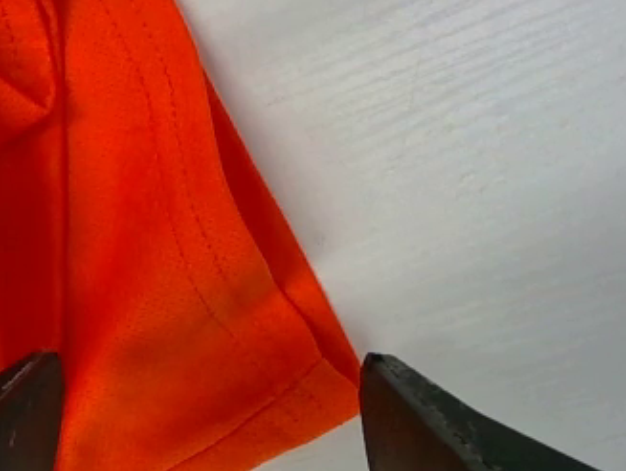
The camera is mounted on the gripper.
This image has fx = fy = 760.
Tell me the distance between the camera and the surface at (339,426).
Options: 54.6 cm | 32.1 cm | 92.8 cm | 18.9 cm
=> 18.9 cm
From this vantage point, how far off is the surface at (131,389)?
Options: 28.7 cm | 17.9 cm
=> 17.9 cm
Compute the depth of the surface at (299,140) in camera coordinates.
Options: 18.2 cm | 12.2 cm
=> 18.2 cm
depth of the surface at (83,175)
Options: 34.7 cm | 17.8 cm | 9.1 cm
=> 17.8 cm
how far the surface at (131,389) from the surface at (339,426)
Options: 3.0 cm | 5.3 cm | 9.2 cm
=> 5.3 cm
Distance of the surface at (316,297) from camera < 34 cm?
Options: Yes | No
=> Yes
